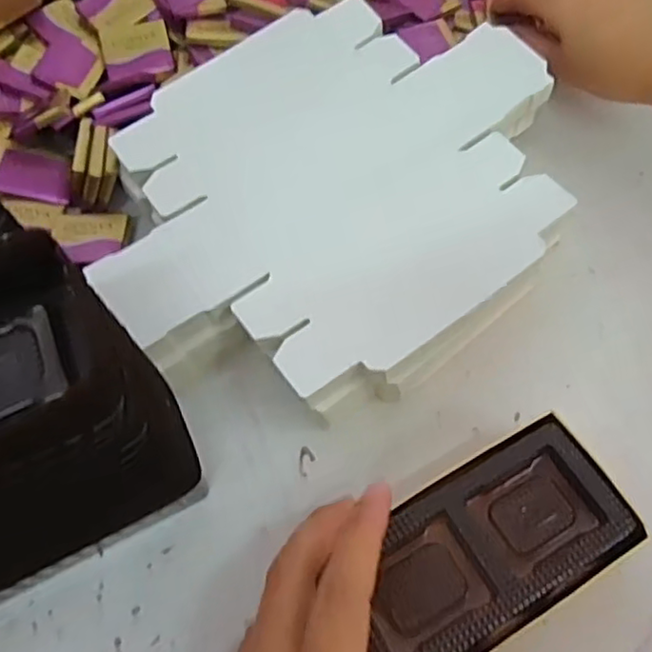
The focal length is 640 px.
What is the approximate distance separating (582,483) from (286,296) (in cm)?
14.2

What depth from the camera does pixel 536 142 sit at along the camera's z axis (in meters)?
0.348

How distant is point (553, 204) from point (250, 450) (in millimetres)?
178

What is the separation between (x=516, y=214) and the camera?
291 millimetres

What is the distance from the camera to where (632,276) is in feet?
1.038

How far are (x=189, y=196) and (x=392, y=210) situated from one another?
98 mm

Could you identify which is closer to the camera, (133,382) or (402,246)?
(133,382)

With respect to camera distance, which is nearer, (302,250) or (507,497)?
(507,497)

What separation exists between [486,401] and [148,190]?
190mm

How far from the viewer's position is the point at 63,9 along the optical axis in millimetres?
392

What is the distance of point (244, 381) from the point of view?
11.99 inches

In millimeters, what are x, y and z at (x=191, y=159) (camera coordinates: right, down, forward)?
(-66, -83, 319)

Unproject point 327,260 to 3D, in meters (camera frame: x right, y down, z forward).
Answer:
(0.001, -0.030, 0.292)

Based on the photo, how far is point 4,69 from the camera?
36.7cm

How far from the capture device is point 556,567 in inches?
9.18

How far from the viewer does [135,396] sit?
9.35 inches

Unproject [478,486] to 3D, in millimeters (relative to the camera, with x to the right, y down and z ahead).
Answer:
(58, 61, 245)

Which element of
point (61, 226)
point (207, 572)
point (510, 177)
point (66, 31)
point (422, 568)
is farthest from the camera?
point (66, 31)

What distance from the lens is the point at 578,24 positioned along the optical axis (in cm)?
30.9

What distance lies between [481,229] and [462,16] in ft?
0.627

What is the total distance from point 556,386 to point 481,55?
0.577 ft

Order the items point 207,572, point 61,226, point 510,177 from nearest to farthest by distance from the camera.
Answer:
point 207,572
point 510,177
point 61,226
